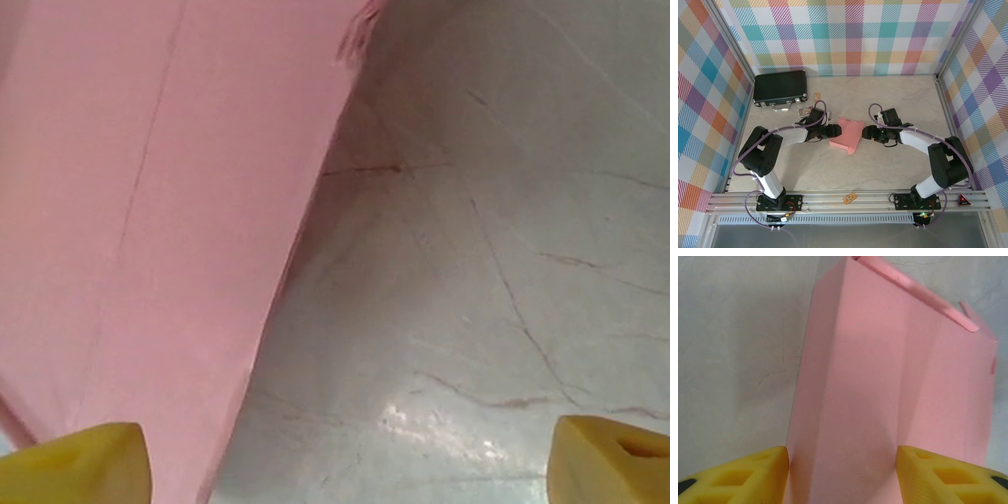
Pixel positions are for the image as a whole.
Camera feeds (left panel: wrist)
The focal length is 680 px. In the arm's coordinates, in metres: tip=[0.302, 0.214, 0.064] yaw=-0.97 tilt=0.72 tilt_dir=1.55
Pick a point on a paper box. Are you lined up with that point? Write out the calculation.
Paper box: at (135, 127)
Where the gripper would land if lowered straight down: (503, 359)
Error right in the picture ≈ -0.059 m
Error up in the picture ≈ 0.048 m
Picture right, in the arm's axes = (cos(yaw), sin(yaw)) = (cos(-0.97), sin(-0.97)) = (0.565, -0.825)
Picture up, in the arm's axes = (-sin(yaw), cos(yaw)) = (0.825, 0.565)
Move = error right · picture right + error up · picture up = -0.059 · (0.565, -0.825) + 0.048 · (0.825, 0.565) = (0.006, 0.076) m
Target = tip + move = (0.302, 0.214) + (0.006, 0.076) = (0.308, 0.290) m
Length of the move = √(0.006² + 0.076²) = 0.076 m
Lined up (within 0.02 m)? 0.076 ≥ 0.02, so no
